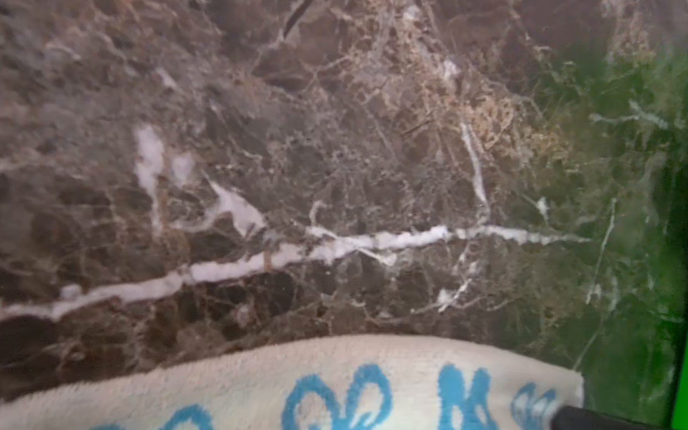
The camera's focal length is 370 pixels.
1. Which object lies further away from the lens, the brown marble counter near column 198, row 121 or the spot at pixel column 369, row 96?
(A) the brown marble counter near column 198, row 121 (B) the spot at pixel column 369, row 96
B
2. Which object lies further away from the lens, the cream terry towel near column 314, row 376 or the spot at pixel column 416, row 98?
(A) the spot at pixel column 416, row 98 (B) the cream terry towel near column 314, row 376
A
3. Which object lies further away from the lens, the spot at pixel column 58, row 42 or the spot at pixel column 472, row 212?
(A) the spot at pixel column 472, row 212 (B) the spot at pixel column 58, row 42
A
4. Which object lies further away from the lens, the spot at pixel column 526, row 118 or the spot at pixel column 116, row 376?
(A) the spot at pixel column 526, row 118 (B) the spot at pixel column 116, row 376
A
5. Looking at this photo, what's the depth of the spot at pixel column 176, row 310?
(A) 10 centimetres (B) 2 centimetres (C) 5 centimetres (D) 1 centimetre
A
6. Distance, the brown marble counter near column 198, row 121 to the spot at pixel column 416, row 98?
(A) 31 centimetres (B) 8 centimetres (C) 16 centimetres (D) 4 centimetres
B
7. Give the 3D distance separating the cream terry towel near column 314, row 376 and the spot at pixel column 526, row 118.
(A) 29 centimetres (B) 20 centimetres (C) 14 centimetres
C
